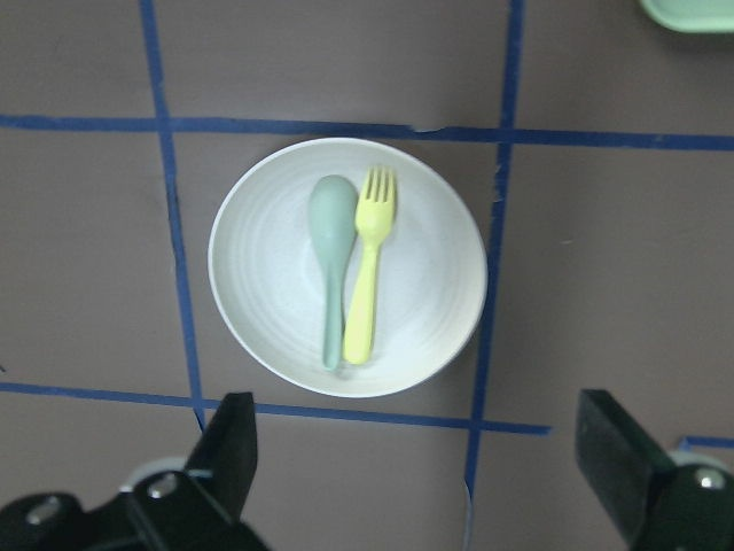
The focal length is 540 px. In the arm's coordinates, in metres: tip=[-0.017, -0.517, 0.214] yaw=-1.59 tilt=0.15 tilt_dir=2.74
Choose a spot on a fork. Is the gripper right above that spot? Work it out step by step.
Fork: pixel (375, 207)
Where the gripper would land: (417, 212)
Error right in the image ≈ -0.029 m
Error up in the image ≈ 0.007 m
Image right, in the arm's axes = (cos(yaw), sin(yaw)) = (cos(-1.59), sin(-1.59)) = (-0.019, -1.000)
Image up, in the arm's axes = (-sin(yaw), cos(yaw)) = (1.000, -0.019)
Move = error right × image right + error up × image up = -0.029 × (-0.019, -1.000) + 0.007 × (1.000, -0.019) = (0.008, 0.029) m
Target = tip + move = (-0.017, -0.517) + (0.008, 0.029) = (-0.009, -0.488) m
Distance to move = √(0.008² + 0.029²) = 0.030 m
Lined up (within 0.02 m)? 0.030 ≥ 0.02, so no
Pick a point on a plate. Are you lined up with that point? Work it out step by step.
Plate: pixel (266, 281)
Where the gripper would land: (417, 212)
Error right in the image ≈ -0.115 m
Error up in the image ≈ -0.054 m
Image right, in the arm's axes = (cos(yaw), sin(yaw)) = (cos(-1.59), sin(-1.59)) = (-0.019, -1.000)
Image up, in the arm's axes = (-sin(yaw), cos(yaw)) = (1.000, -0.019)
Move = error right × image right + error up × image up = -0.115 × (-0.019, -1.000) + (-0.054) × (1.000, -0.019) = (-0.052, 0.116) m
Target = tip + move = (-0.017, -0.517) + (-0.052, 0.116) = (-0.069, -0.401) m
Distance to move = √((-0.052)² + 0.116²) = 0.127 m
Lined up (within 0.02 m)? 0.127 ≥ 0.02, so no
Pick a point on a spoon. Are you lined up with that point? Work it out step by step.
Spoon: pixel (333, 201)
Where the gripper would land: (417, 212)
Error right in the image ≈ -0.059 m
Error up in the image ≈ 0.011 m
Image right, in the arm's axes = (cos(yaw), sin(yaw)) = (cos(-1.59), sin(-1.59)) = (-0.019, -1.000)
Image up, in the arm's axes = (-sin(yaw), cos(yaw)) = (1.000, -0.019)
Move = error right × image right + error up × image up = -0.059 × (-0.019, -1.000) + 0.011 × (1.000, -0.019) = (0.012, 0.059) m
Target = tip + move = (-0.017, -0.517) + (0.012, 0.059) = (-0.005, -0.458) m
Distance to move = √(0.012² + 0.059²) = 0.060 m
Lined up (within 0.02 m)? 0.060 ≥ 0.02, so no
